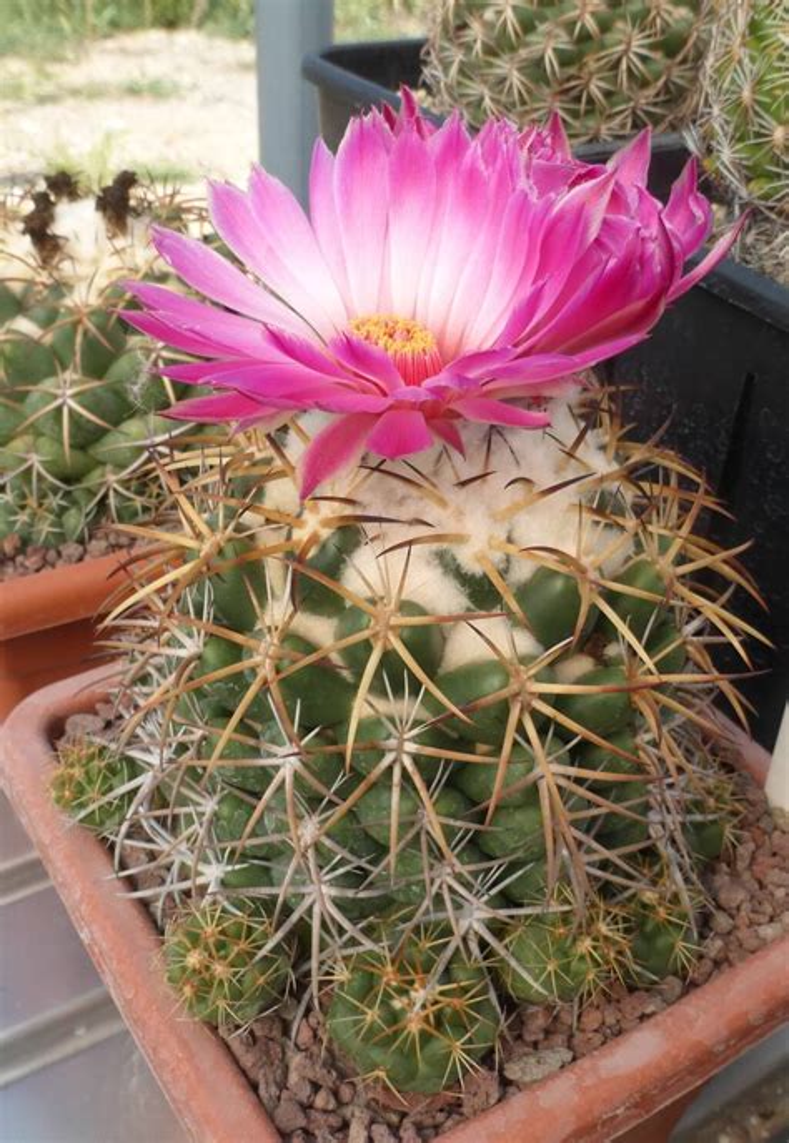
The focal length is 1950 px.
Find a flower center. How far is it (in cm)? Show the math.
Position in the image: (401, 345)
Edges: (353, 318), (440, 370)
Apparent span = sqrt((440 - 353)**2 + (370 - 318)**2) = 101 px
True span ~ 1.4 cm
Depth = focal length * true span / apparent span = 1950 * 1.4 / 101 = 27.0 cm
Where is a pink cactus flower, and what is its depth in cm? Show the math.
Position in the image: (425, 283)
Edges: (140, 328), (709, 218)
Apparent span = sqrt((709 - 140)**2 + (328 - 218)**2) = 580 px
True span ~ 8.1 cm
Depth = focal length * true span / apparent span = 1950 * 8.1 / 580 = 27.2 cm
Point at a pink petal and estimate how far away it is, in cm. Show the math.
Position in the image: (363, 208)
Edges: (363, 115), (363, 313)
Apparent span = 313 - 115 = 198 px
True span ~ 2.8 cm
Depth = focal length * true span / apparent span = 1950 * 2.8 / 198 = 27.6 cm
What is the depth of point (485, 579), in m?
0.275
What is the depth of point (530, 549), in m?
0.274
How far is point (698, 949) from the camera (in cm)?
31.8
